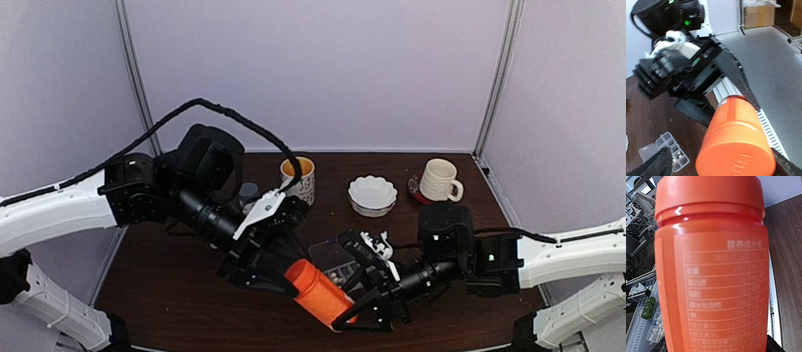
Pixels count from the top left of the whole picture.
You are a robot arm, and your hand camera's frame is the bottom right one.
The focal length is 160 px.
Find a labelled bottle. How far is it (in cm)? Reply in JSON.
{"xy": [714, 270], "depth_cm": 4.9}
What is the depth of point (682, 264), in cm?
5.0
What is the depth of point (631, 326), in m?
0.556
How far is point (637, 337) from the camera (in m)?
0.487
